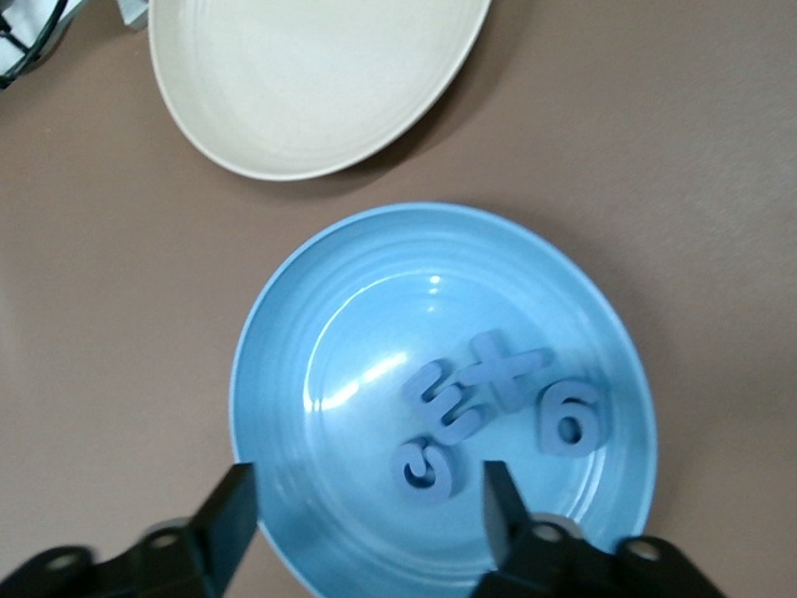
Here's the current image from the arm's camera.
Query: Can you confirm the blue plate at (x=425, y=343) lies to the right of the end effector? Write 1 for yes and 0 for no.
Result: 1
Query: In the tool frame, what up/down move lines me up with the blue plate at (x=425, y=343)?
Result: up: 30 millimeters
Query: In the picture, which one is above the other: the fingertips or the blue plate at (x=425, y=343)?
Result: the blue plate at (x=425, y=343)
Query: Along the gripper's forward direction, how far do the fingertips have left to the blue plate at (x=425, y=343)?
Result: 77 millimeters
